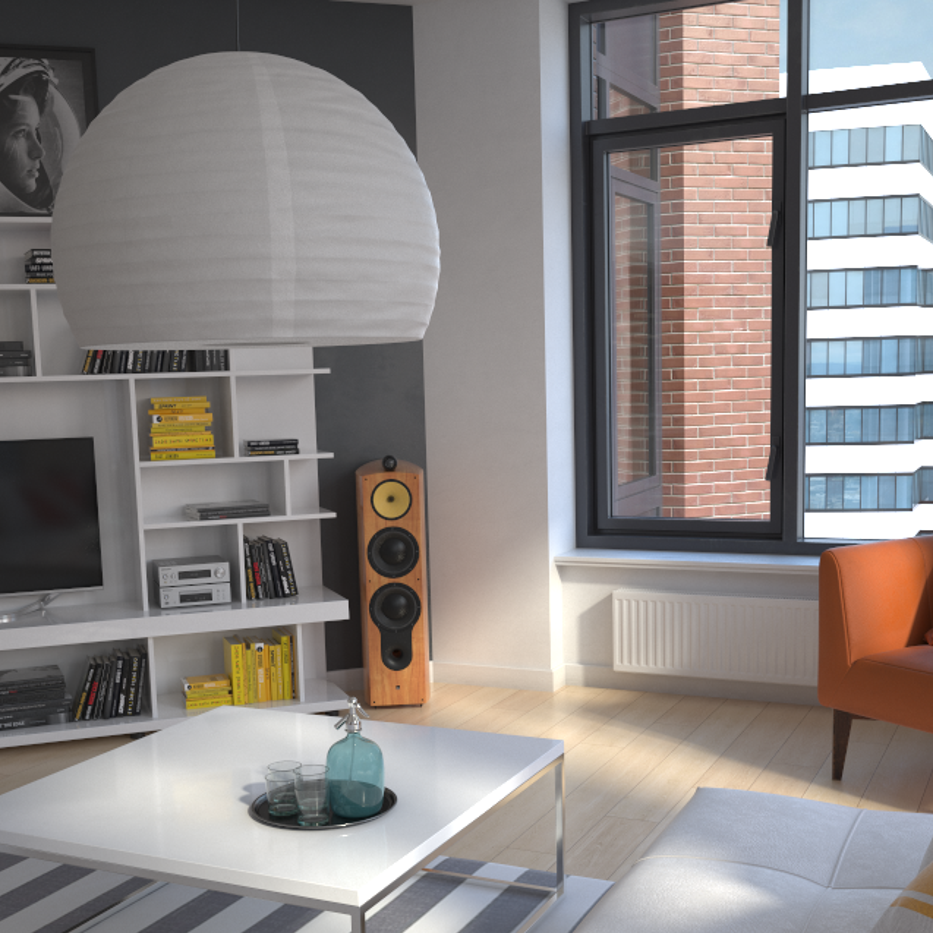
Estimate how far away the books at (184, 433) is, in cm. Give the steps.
Opposite edges: (150, 434), (211, 434)
Real span: about 25.4 cm
Span in pixels = 211 - 150 = 61 px
Focal length: about 1300 px
Distance = focal length * real span / span in pixels = 1300 * 25.4 / 61 = 541.3 cm
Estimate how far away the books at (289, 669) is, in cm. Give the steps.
Opposite edges: (287, 633), (293, 698)
Real span: about 28.1 cm
Span in pixels = sqrt((293 - 287)^2 + (698 - 633)^2) = 65 px
Distance = focal length * real span / span in pixels = 1300 * 28.1 / 65 = 562.0 cm
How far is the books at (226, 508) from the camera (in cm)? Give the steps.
Opposite edges: (183, 513), (270, 507)
Real span: about 36.7 cm
Span in pixels = sqrt((270 - 183)^2 + (513 - 507)^2) = 87 px
Distance = focal length * real span / span in pixels = 1300 * 36.7 / 87 = 548.4 cm
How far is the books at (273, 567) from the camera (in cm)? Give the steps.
Opposite edges: (266, 536), (275, 598)
Real span: about 26.6 cm
Span in pixels = sqrt((275 - 266)^2 + (598 - 536)^2) = 63 px
Distance = focal length * real span / span in pixels = 1300 * 26.6 / 63 = 548.9 cm
